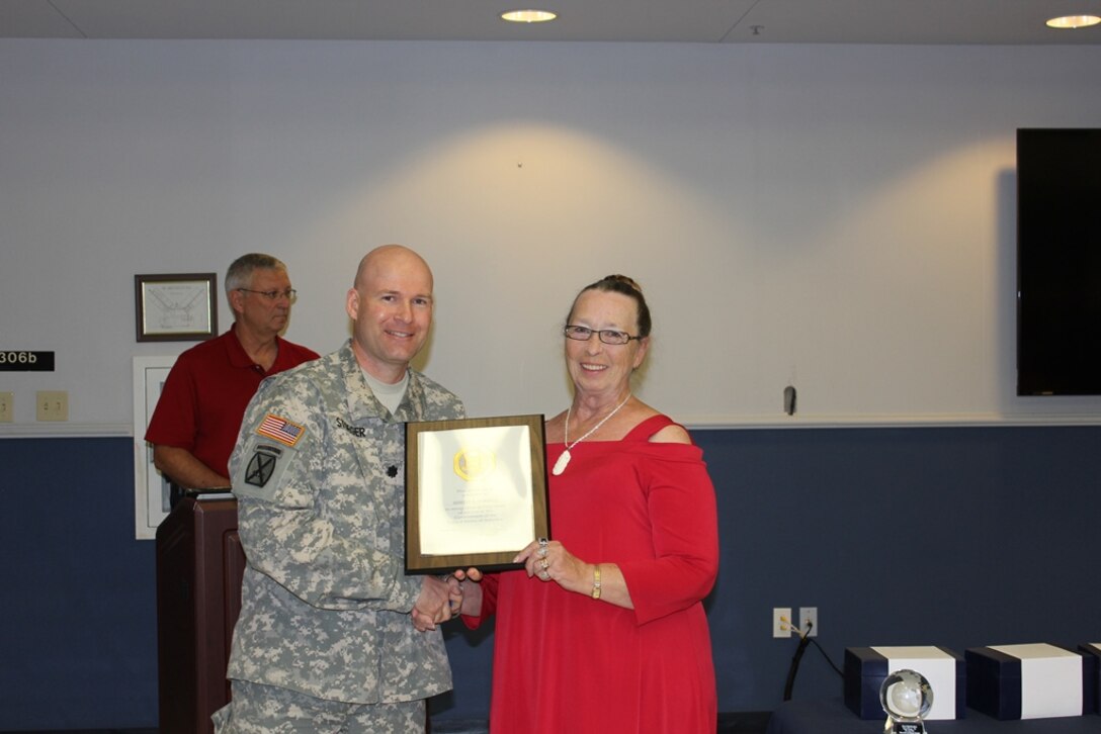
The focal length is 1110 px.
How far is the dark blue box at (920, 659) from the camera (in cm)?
234.2
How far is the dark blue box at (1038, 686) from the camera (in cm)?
232.8
